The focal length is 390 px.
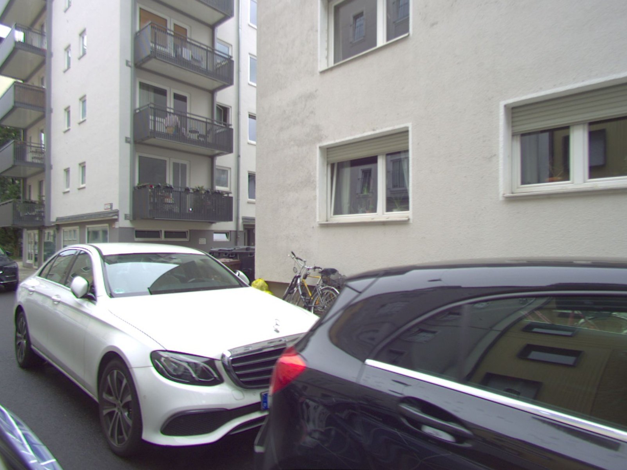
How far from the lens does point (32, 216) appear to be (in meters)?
21.6

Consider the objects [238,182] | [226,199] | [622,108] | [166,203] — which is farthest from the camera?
[238,182]

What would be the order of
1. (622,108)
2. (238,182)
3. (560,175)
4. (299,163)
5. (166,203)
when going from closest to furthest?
1. (622,108)
2. (560,175)
3. (299,163)
4. (166,203)
5. (238,182)

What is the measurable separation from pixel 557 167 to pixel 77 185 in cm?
1825

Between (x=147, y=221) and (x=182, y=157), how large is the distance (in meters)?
2.95

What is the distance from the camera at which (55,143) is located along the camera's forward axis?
64.3 feet

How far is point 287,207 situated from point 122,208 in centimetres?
901

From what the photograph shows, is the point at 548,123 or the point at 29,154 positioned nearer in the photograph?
the point at 548,123

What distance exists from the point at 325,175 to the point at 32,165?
18.5 metres

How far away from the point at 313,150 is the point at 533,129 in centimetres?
381

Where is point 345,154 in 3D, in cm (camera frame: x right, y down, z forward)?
(58, -143, 717)

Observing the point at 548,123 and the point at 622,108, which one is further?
the point at 548,123

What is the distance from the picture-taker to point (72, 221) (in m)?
17.0

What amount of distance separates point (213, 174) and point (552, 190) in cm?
1443

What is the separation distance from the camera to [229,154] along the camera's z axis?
16.2m

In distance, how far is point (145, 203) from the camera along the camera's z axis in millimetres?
13783

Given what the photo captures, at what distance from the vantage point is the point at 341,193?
780cm

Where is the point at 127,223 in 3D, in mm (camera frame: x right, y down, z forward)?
(-6789, -400, 14512)

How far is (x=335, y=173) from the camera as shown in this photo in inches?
310

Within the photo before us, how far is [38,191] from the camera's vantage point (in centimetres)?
2167

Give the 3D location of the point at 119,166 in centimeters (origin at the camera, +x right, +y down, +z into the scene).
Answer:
(-700, -242, 1435)

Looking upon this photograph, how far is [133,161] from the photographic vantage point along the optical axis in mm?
14459
